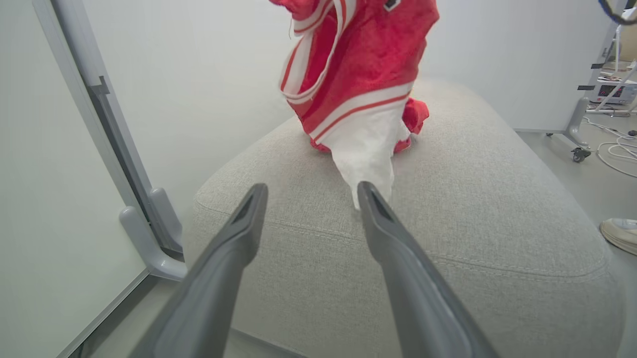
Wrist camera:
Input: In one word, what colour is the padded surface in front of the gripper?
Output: Grey
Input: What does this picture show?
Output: A two-fingered gripper reaches toward a crumpled red and white cloth item above a light grey padded surface, with pale panels behind it.
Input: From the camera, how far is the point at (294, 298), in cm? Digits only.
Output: 29.9
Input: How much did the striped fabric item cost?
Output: Can't tell from the photo.
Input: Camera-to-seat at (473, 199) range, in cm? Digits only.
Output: 27.6
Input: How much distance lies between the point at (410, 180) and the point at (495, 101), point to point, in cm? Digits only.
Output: 119.9
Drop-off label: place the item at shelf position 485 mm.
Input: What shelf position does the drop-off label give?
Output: 485 mm
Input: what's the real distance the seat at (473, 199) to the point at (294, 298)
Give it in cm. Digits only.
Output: 24.2
